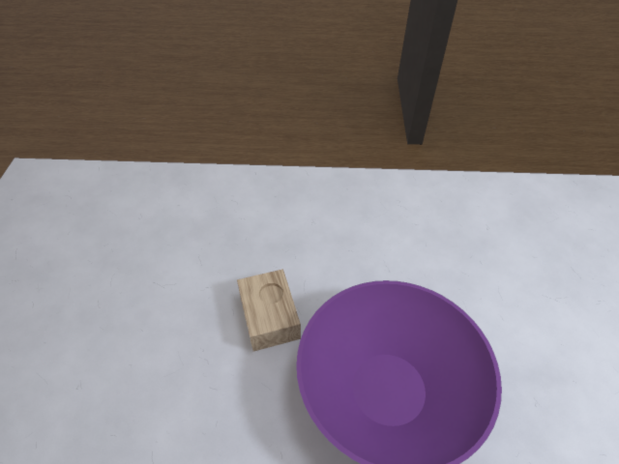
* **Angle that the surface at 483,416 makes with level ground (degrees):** 57
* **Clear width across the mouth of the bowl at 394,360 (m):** 0.154
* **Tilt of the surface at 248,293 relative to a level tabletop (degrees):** 0
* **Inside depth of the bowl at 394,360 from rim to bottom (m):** 0.050
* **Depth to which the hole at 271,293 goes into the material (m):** 0.005
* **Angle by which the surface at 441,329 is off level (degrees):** 49
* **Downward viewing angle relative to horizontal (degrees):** 50
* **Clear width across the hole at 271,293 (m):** 0.023
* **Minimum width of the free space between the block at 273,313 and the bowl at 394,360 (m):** 0.023
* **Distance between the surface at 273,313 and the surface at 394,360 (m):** 0.119
